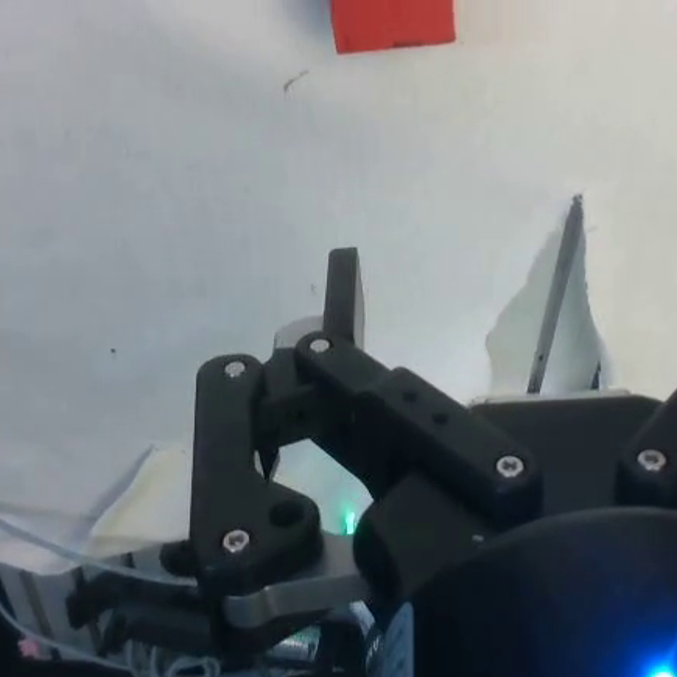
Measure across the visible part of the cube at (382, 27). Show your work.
Physical size ≈ 5.0 cm
Edges: (332, 27), (456, 27)
Size in pixels = 456 - 332 = 124 px
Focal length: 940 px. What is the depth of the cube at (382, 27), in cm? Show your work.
Distance from the camera = focal length · physical size / size in pixels = 940 · 5.0 / 124 = 37.9 cm
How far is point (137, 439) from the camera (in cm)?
63.0
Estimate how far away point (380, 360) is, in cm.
57.6
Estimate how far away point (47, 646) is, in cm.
81.3
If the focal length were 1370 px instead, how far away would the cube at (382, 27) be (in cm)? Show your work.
Distance from the camera = focal length · physical size / size in pixels = 1370 · 5.0 / 124 = 55.2 cm
